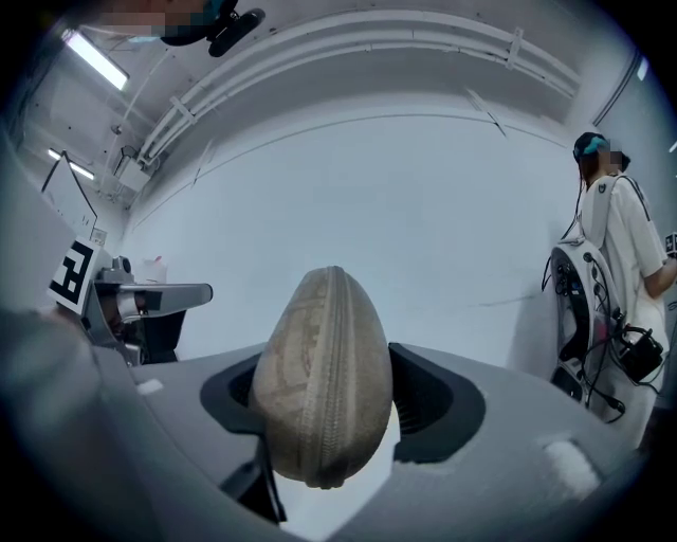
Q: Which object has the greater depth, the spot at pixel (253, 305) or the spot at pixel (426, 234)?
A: The spot at pixel (253, 305).
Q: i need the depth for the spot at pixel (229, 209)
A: 0.816m.
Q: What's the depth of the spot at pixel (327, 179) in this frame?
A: 0.691m.
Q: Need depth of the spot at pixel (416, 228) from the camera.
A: 0.551m.
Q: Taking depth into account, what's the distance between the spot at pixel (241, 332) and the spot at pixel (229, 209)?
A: 0.708m.
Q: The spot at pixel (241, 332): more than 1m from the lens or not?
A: No.
